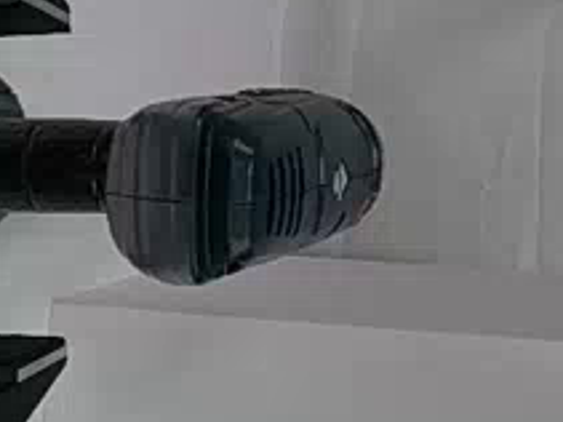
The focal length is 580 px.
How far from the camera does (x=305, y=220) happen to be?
0.485 ft

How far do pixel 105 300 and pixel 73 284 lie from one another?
27 mm

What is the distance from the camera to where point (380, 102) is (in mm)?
872

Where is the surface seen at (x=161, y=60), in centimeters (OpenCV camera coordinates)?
(-9.5, -12.0, 45.9)

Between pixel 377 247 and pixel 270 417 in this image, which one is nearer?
pixel 270 417

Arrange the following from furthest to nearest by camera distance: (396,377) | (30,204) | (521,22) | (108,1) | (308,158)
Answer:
(521,22) → (108,1) → (396,377) → (30,204) → (308,158)

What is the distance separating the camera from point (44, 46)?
1.014 feet

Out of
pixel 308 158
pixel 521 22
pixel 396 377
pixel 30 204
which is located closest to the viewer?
pixel 308 158

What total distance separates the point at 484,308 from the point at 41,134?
0.939 feet

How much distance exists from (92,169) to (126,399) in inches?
7.79

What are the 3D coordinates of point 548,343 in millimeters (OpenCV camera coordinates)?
(132, 65, 278)

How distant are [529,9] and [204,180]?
864mm

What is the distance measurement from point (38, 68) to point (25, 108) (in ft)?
0.078

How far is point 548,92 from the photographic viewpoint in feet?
2.721

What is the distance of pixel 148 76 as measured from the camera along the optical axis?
0.439 m

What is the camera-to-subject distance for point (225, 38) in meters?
0.626

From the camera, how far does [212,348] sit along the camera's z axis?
0.310 metres

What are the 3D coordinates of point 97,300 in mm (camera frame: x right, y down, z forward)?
(-105, 51, 341)

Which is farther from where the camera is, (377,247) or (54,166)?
(377,247)

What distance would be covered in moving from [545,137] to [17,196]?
0.818m

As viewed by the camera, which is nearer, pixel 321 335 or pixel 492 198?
pixel 321 335

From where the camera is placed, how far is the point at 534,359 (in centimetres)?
27.9

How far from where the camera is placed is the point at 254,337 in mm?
306
